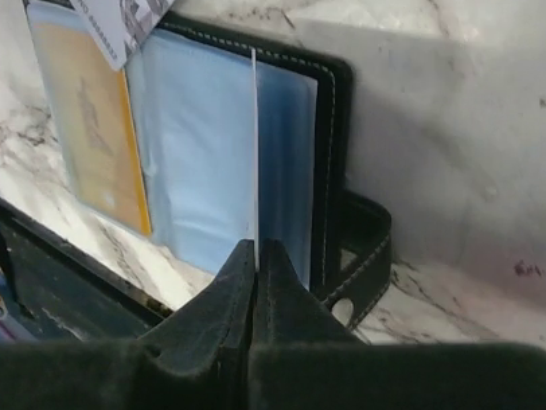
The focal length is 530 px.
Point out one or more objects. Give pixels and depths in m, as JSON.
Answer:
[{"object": "black folding card holder", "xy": [332, 139], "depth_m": 0.145}]

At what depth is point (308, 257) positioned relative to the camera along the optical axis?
0.554ft

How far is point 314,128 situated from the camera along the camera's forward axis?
0.482 ft

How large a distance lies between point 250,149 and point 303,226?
0.095ft

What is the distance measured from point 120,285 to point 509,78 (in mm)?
277

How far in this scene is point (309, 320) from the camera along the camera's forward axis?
0.288 feet

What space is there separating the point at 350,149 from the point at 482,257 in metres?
0.046

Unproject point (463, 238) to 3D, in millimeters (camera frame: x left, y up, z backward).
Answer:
(-51, -9, -140)

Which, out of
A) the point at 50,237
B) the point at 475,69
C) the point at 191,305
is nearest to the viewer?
the point at 191,305

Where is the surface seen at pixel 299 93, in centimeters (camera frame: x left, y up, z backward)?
(-0.7, 3.1, -14.4)

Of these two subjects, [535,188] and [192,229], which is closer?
[535,188]

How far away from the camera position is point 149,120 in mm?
191

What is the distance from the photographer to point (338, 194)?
0.155 m

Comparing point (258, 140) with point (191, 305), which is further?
point (258, 140)

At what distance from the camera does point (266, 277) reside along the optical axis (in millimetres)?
110

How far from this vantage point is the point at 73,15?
194 mm

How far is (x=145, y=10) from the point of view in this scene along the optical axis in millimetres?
167

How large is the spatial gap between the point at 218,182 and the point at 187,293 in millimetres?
91
